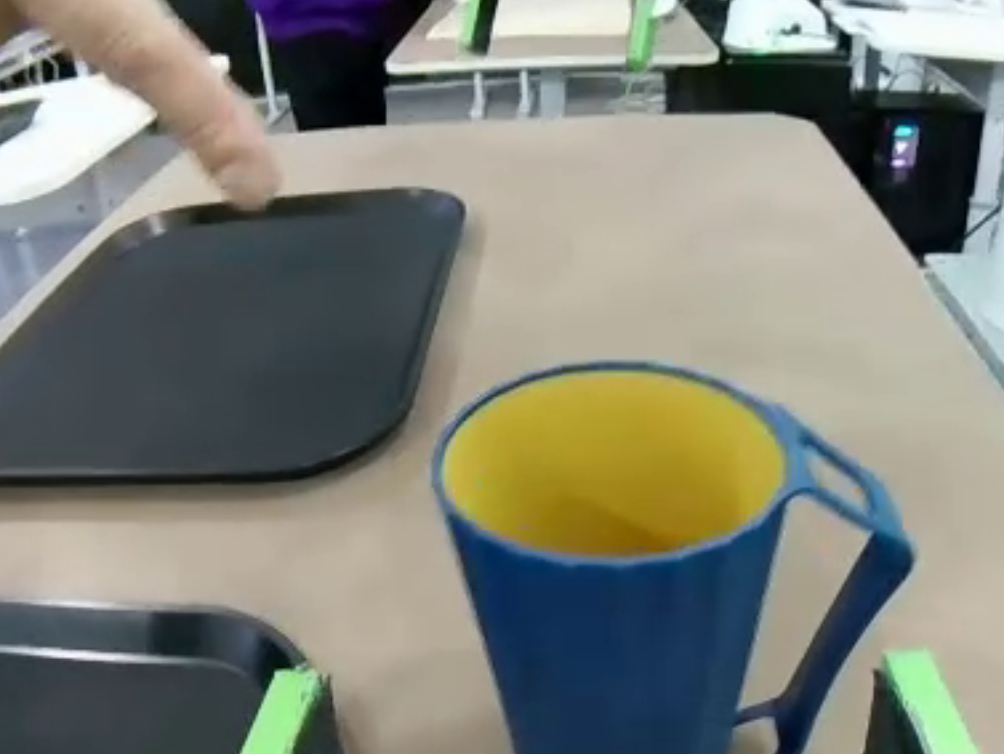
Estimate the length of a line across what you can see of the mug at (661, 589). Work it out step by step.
Real span ≈ 9.7 cm
Opposite edges: (486, 642), (897, 519)
Span in the image = √((897 - 486)² + (642 - 519)²) = 429 px
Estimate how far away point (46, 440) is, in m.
0.43
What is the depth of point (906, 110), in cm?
252.9
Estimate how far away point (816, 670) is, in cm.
24.4
